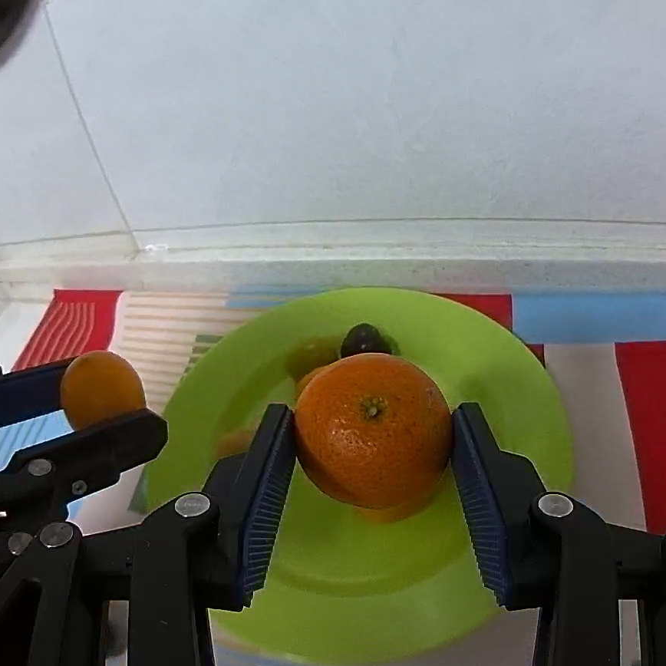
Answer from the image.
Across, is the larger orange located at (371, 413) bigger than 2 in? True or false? false
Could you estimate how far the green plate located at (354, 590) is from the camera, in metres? 0.180 m
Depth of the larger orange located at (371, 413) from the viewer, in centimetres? 10.7 cm
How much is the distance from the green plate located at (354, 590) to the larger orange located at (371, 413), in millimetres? 128 mm
